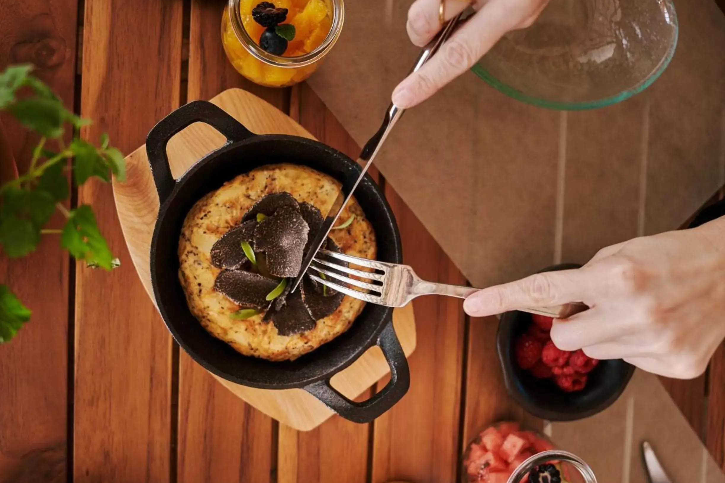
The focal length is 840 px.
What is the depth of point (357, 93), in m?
0.593
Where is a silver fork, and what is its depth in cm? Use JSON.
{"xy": [399, 284], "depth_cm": 50.7}
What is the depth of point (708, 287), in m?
0.513
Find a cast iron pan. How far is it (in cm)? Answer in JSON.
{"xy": [209, 181], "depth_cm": 53.7}
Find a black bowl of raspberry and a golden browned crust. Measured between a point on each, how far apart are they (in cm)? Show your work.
Black bowl of raspberry: pixel (555, 370), depth ≈ 58.7 cm
Golden browned crust: pixel (226, 218), depth ≈ 51.9 cm
Offset in the image plane ≈ 24.9 cm
Depth offset = 58.7 − 51.9 = 6.8 cm
Straight-line distance = √(offset in the image plane² + depth offset²) = √(24.9² + 6.8²) = 25.8 cm
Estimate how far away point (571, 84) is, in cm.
59.8
